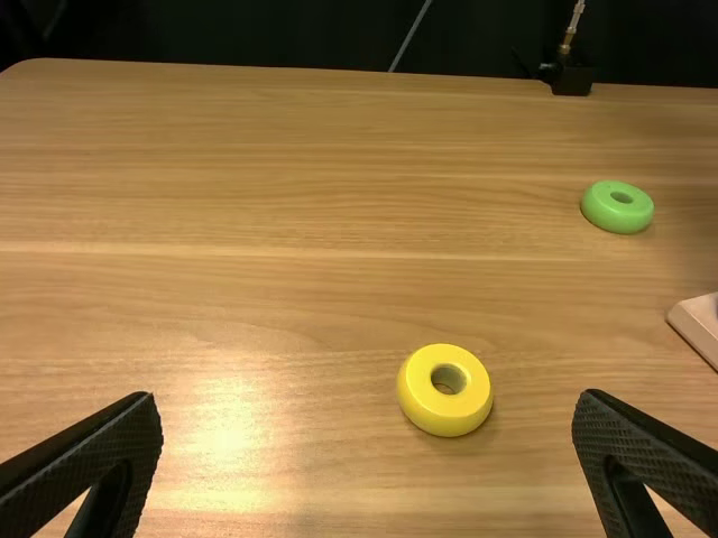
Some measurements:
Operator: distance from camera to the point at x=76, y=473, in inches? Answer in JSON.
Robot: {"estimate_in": 2.4}
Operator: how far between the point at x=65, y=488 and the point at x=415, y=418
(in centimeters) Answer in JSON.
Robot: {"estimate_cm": 17.2}
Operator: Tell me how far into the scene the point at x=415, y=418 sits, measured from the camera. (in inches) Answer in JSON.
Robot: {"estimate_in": 8.3}
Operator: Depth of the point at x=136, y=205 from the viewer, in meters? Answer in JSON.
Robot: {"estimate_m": 0.340}
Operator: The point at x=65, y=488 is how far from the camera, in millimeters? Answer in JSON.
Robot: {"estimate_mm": 59}
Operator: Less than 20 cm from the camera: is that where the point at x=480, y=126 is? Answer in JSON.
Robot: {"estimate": false}
